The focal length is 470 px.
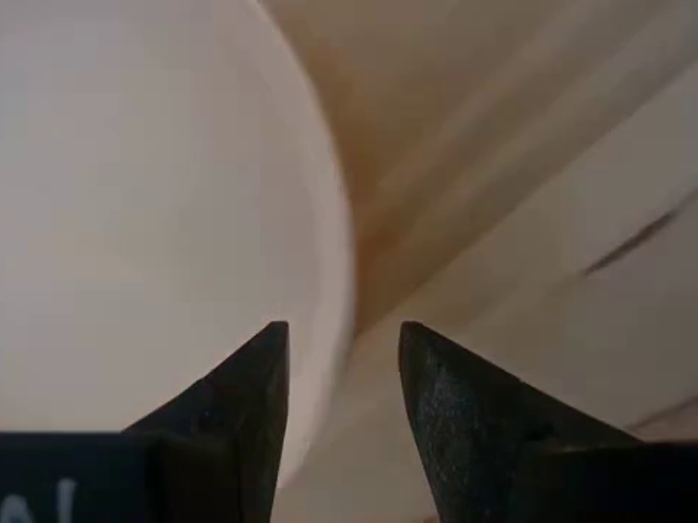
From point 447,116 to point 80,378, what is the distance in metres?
0.14

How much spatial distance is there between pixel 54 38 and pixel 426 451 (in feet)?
0.49

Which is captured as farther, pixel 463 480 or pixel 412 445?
pixel 412 445

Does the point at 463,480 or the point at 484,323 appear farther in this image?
the point at 484,323

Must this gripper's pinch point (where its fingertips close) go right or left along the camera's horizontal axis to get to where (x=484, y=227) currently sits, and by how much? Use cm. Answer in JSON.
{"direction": "right", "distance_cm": 3.2}

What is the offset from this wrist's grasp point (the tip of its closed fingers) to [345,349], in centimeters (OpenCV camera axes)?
(-0.2, 0.4, 2.2)

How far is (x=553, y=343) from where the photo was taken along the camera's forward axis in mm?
119

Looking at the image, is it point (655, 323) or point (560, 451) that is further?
point (655, 323)

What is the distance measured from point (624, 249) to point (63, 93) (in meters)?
0.16

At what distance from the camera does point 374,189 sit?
12.1 centimetres

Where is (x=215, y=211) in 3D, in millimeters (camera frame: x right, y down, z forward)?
(-38, -14, 131)

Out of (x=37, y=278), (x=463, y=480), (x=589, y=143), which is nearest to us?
(x=463, y=480)

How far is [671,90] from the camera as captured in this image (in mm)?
104

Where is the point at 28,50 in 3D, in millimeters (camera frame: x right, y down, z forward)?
(-96, -64, 133)

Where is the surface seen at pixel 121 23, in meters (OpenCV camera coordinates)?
(-0.063, -0.066, 0.126)

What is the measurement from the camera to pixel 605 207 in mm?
111

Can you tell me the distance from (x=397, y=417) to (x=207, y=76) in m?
0.11

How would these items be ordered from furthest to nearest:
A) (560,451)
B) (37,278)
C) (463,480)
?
(37,278) → (463,480) → (560,451)

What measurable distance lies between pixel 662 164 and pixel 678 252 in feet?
0.07

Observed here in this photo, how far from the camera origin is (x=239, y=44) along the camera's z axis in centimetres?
12.1

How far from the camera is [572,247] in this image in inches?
4.47

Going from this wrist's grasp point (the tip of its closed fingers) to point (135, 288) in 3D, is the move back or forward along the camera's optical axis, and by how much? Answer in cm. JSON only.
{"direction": "forward", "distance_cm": 3.2}

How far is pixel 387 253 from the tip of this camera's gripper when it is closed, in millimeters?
27

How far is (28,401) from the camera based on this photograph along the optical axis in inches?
6.27

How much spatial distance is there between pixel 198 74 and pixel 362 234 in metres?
0.06

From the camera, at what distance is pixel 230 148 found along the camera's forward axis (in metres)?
0.13

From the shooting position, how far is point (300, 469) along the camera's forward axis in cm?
14.1
